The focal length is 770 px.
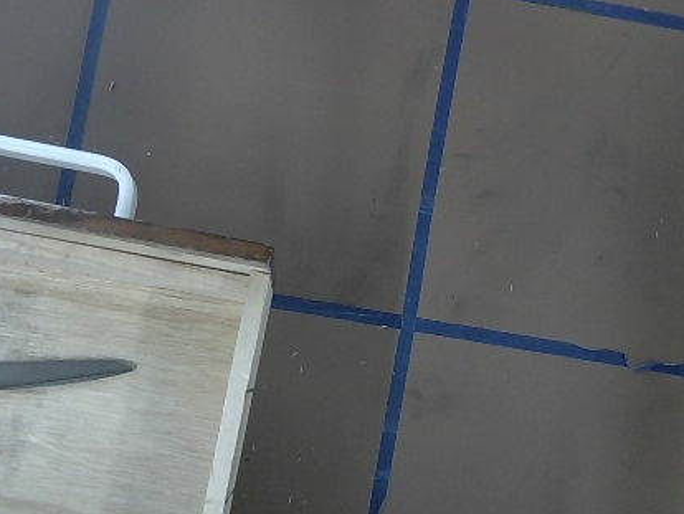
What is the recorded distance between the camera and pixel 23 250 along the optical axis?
1.213 feet

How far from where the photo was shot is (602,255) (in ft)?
1.749

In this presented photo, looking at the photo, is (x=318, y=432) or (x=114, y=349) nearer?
(x=114, y=349)

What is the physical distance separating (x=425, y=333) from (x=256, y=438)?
13.5cm

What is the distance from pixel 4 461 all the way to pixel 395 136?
0.317 metres

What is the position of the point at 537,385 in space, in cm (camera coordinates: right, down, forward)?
(13.4, 8.8, 52.4)

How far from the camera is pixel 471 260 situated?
52.8 centimetres

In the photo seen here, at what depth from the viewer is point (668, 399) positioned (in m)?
0.529

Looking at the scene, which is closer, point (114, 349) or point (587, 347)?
point (114, 349)

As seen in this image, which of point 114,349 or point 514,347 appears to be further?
point 514,347

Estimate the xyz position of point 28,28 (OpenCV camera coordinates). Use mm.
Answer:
(-212, -155, 524)

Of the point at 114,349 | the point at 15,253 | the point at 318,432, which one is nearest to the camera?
the point at 15,253

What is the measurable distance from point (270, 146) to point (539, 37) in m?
0.201

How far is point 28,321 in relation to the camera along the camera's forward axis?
399mm

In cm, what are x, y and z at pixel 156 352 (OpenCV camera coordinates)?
(-9.7, 5.0, 39.9)

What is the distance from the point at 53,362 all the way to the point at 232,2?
0.911ft

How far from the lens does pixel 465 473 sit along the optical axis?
51.8cm

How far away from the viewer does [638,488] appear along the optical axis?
0.523 meters

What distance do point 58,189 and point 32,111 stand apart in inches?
2.19

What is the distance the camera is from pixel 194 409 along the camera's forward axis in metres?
0.395

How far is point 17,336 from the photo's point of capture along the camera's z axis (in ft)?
1.302

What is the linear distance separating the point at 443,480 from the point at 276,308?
0.163m

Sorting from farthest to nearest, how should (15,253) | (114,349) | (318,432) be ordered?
(318,432) > (114,349) > (15,253)
